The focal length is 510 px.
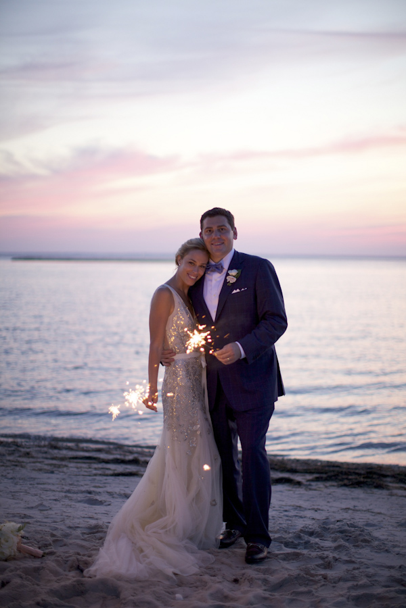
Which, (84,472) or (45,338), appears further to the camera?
(45,338)

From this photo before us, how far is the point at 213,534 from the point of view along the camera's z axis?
4.04m

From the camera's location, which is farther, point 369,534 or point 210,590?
point 369,534

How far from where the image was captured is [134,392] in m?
4.08

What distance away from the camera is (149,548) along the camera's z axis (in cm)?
365

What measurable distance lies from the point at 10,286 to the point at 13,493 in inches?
1453

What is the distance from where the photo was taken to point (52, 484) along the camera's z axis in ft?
19.1

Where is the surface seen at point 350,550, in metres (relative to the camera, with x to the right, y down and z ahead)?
(1.15, 1.93, 3.98)

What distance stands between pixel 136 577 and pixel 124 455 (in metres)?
4.15

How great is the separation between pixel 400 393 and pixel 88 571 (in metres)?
9.78

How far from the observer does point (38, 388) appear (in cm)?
1159

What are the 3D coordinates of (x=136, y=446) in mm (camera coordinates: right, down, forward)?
(-1047, 2238, 8039)

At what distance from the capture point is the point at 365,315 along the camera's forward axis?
26.2 m

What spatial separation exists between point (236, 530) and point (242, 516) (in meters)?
0.12

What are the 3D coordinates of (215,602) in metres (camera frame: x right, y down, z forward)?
(0.07, 1.78, 3.04)

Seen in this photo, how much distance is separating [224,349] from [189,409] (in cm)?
73

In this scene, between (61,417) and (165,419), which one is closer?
(165,419)

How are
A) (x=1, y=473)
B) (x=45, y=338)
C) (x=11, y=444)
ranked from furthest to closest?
1. (x=45, y=338)
2. (x=11, y=444)
3. (x=1, y=473)

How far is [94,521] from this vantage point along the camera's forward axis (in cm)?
455

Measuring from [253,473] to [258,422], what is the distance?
38 centimetres

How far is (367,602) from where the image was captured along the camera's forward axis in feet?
10.2

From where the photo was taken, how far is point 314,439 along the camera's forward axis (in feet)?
28.4

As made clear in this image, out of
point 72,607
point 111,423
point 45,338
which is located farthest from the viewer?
point 45,338
